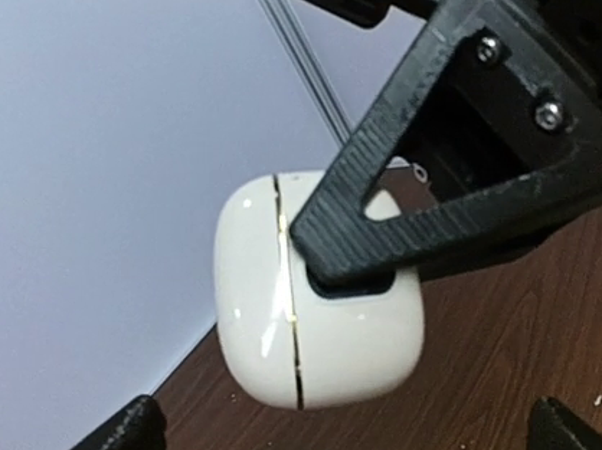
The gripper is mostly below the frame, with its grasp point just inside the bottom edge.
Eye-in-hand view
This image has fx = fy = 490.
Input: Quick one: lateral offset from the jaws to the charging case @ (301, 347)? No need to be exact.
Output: 1 cm to the left
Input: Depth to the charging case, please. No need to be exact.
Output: 9 cm
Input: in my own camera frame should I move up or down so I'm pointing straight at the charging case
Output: up
